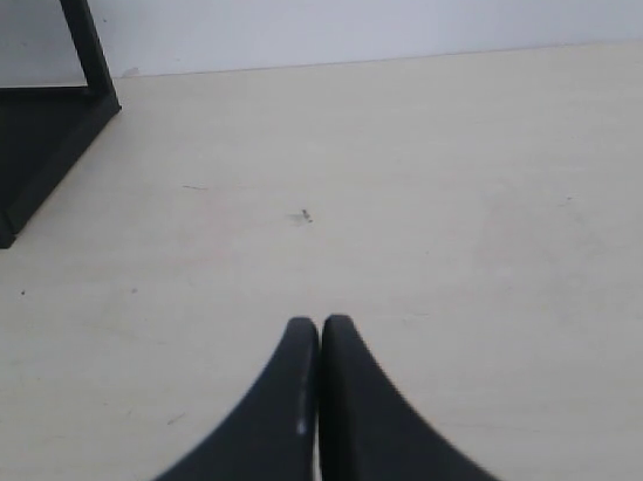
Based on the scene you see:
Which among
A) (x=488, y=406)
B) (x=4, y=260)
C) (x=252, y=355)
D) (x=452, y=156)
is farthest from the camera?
(x=452, y=156)

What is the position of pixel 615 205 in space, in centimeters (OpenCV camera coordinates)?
(21.1, -2.6, 41.7)

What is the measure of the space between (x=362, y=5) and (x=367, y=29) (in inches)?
1.09

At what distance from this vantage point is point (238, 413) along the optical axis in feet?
0.267

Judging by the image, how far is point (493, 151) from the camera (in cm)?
48.5

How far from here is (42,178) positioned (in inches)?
18.57

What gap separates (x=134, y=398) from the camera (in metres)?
0.321

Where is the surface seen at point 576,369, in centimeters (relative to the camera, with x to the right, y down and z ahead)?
(13.5, 6.8, 31.2)

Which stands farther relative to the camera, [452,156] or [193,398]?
[452,156]

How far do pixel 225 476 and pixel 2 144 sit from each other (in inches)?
21.62

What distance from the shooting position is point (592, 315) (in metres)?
0.339

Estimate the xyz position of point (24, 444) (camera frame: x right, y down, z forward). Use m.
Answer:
(-0.151, 0.103, 0.304)

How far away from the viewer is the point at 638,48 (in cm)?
62.6

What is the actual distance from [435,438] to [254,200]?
15.30 inches

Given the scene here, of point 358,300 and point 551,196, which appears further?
point 551,196

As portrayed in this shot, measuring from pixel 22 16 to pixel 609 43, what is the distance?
647 mm

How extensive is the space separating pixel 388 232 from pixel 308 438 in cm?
34.0

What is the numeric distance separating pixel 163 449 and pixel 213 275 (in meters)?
0.125

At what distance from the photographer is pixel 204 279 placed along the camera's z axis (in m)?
0.389

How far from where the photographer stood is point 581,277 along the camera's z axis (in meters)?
0.363

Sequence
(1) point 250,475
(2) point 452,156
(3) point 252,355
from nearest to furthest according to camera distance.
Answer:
(1) point 250,475, (3) point 252,355, (2) point 452,156

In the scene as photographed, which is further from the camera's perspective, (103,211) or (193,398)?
(103,211)

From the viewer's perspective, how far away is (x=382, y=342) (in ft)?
1.103
